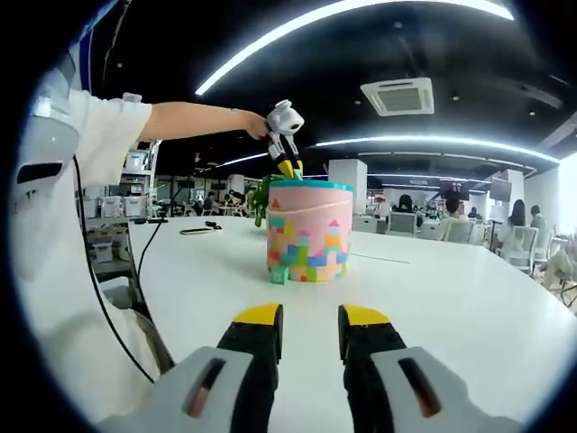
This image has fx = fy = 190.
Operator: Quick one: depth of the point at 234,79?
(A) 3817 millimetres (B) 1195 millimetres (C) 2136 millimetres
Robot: (C)
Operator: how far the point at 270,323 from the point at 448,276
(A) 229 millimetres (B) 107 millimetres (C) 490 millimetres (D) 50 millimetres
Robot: (C)
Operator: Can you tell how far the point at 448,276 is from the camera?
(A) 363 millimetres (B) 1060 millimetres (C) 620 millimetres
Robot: (A)
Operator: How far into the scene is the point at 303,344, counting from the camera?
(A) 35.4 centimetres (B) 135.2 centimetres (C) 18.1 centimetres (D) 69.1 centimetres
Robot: (C)
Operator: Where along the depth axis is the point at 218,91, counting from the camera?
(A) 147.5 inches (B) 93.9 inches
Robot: (B)
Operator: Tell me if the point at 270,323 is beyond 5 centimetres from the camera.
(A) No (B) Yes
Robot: (B)
